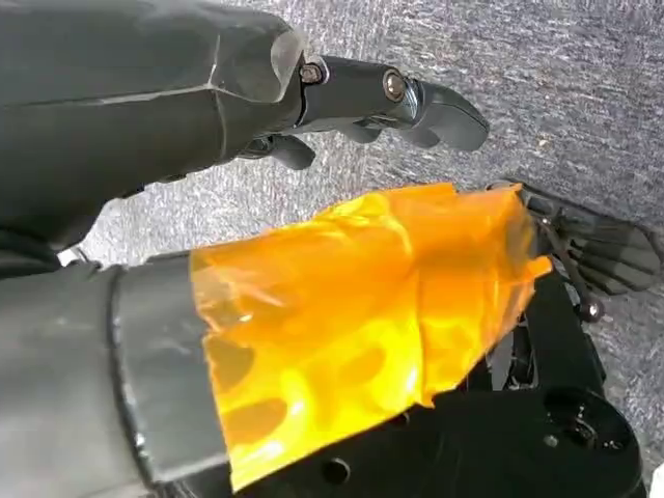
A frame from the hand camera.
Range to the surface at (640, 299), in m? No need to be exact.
0.54 m

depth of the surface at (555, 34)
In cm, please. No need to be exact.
53 cm

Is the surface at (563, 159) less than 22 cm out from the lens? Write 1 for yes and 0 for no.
0

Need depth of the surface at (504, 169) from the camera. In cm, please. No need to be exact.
62 cm

